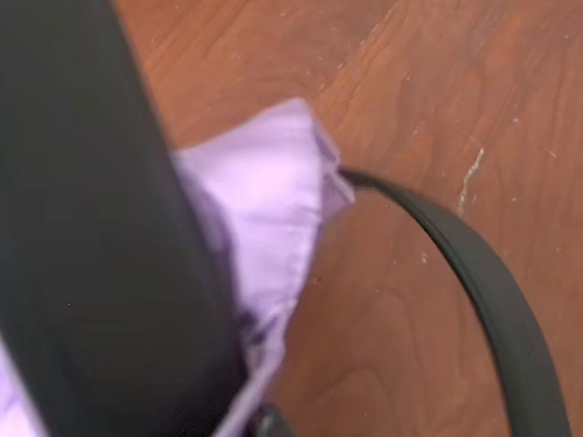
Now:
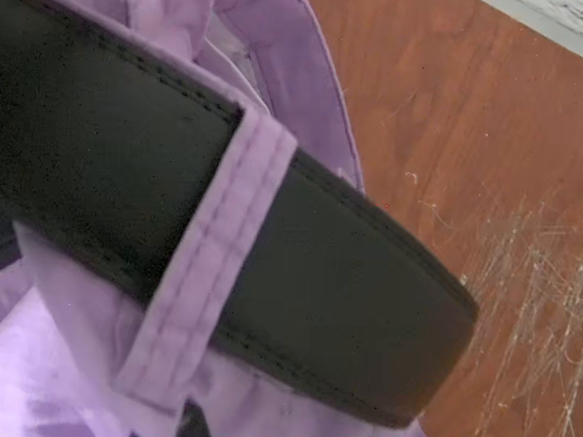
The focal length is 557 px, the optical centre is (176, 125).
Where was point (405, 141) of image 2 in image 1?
out of view
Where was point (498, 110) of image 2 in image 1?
out of view
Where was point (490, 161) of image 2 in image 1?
out of view
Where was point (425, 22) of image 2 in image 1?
out of view
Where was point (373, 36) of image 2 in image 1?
out of view
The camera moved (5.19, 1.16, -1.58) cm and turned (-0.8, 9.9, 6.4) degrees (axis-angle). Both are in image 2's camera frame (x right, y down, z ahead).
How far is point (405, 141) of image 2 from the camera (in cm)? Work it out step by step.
Match in image 1: out of view, so can't triangulate
Depth ≈ 36.9 cm
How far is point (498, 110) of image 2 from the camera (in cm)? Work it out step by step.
Match in image 1: out of view, so can't triangulate
Depth ≈ 38.5 cm
